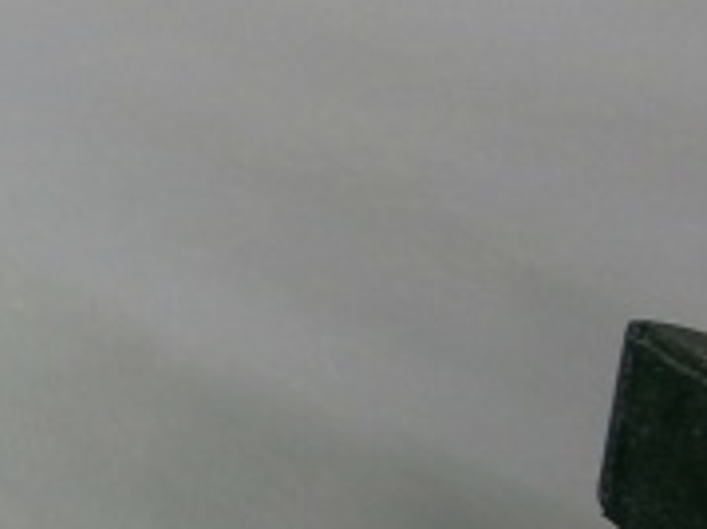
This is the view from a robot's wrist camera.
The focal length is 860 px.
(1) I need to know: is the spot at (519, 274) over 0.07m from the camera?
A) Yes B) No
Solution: A
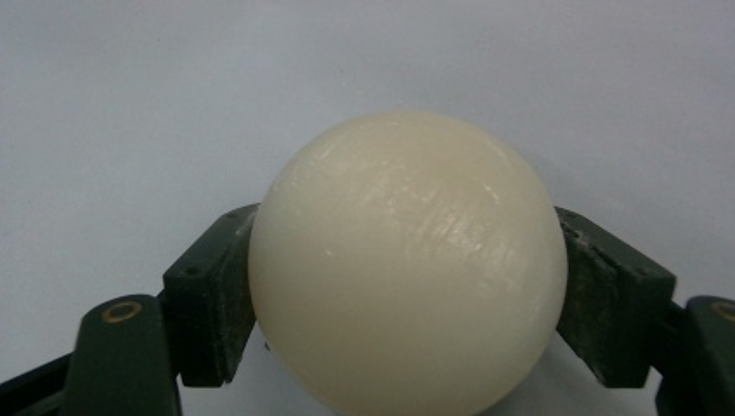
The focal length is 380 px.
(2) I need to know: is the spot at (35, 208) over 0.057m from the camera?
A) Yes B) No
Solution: A
